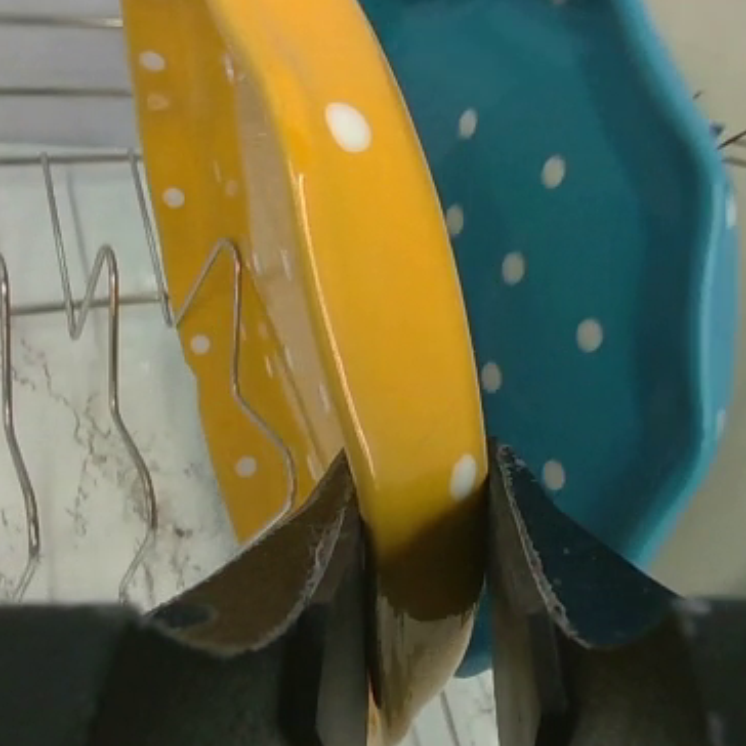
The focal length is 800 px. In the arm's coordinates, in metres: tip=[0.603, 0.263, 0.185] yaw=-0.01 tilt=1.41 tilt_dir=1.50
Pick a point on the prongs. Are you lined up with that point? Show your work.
Prongs: at (5, 390)
Going straight down, the gripper lands at: (432, 462)
Offset right in the image ≈ -0.104 m
Offset up in the image ≈ 0.069 m
Image right, in the arm's axes = (cos(yaw), sin(yaw)) = (cos(-0.01), sin(-0.01)) = (1.000, -0.010)
Image up, in the arm's axes = (-sin(yaw), cos(yaw)) = (0.010, 1.000)
Move = offset right × image right + offset up × image up = -0.104 × (1.000, -0.010) + 0.069 × (0.010, 1.000) = (-0.103, 0.070) m
Goal = tip + move = (0.603, 0.263) + (-0.103, 0.070) = (0.500, 0.333) m
Distance to move = √((-0.103)² + 0.070²) = 0.125 m
Lined up (within 0.02 m)? 0.125 ≥ 0.02, so no
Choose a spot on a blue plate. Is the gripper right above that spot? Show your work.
Blue plate: at (591, 287)
Going straight down, the gripper lands at: (432, 462)
Offset right in the image ≈ 0.038 m
Offset up in the image ≈ 0.046 m
Image right, in the arm's axes = (cos(yaw), sin(yaw)) = (cos(-0.01), sin(-0.01)) = (1.000, -0.010)
Image up, in the arm's axes = (-sin(yaw), cos(yaw)) = (0.010, 1.000)
Move = offset right × image right + offset up × image up = 0.038 × (1.000, -0.010) + 0.046 × (0.010, 1.000) = (0.038, 0.046) m
Goal = tip + move = (0.603, 0.263) + (0.038, 0.046) = (0.641, 0.309) m
Distance to move = √(0.038² + 0.046²) = 0.060 m
Lined up (within 0.02 m)? 0.060 ≥ 0.02, so no
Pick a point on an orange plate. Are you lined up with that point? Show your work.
Orange plate: at (306, 226)
Going straight down, the gripper lands at: (432, 462)
Offset right in the image ≈ -0.034 m
Offset up in the image ≈ 0.013 m
Image right, in the arm's axes = (cos(yaw), sin(yaw)) = (cos(-0.01), sin(-0.01)) = (1.000, -0.010)
Image up, in the arm's axes = (-sin(yaw), cos(yaw)) = (0.010, 1.000)
Move = offset right × image right + offset up × image up = -0.034 × (1.000, -0.010) + 0.013 × (0.010, 1.000) = (-0.034, 0.013) m
Goal = tip + move = (0.603, 0.263) + (-0.034, 0.013) = (0.569, 0.276) m
Distance to move = √((-0.034)² + 0.013²) = 0.036 m
Lined up (within 0.02 m)? 0.036 ≥ 0.02, so no
